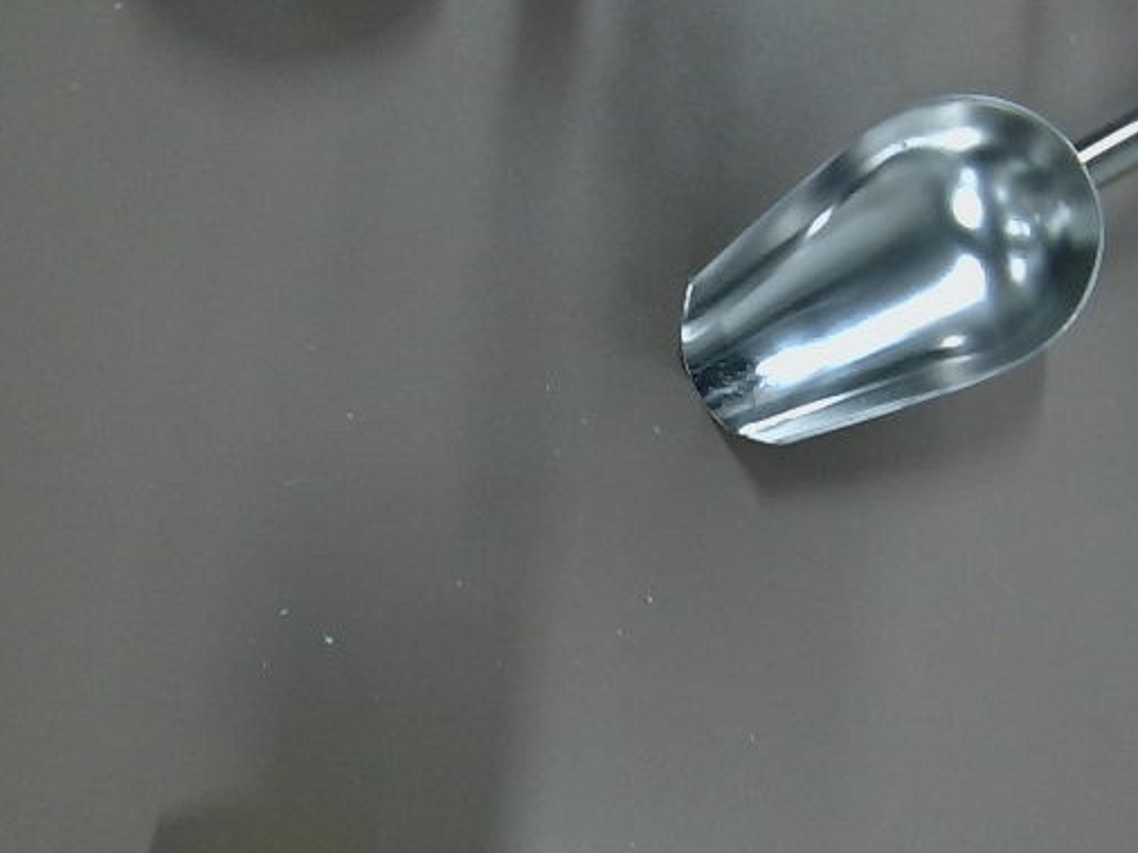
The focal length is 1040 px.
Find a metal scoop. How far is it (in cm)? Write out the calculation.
Position in the image: (938, 250)
Edges: (958, 97), (1070, 320)
Size in the image = sqrt((1070 - 958)**2 + (320 - 97)**2) = 250 px
Actual size ~ 8.7 cm
Distance from the camera = focal length * actual size / size in the image = 1040 * 8.7 / 250 = 36.2 cm
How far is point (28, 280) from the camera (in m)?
0.396
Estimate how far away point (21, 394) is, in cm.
39.1
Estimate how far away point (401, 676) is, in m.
0.380
